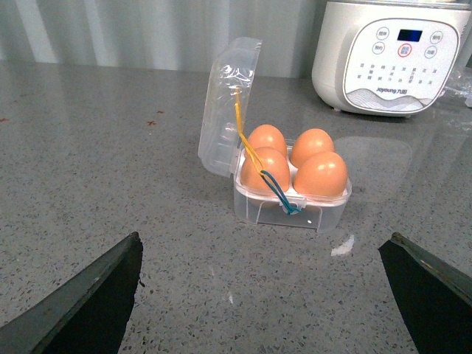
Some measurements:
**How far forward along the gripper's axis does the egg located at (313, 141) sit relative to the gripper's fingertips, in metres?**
Approximately 0.174 metres

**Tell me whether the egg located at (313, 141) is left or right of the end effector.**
Right

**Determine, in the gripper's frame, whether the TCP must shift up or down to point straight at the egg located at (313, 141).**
Down

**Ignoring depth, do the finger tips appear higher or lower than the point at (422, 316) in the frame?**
Higher

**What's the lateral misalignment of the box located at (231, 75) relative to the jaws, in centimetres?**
Left by 1.1 centimetres

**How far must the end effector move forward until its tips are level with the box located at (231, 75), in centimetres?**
Approximately 12.3 centimetres

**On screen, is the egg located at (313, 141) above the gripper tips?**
Yes

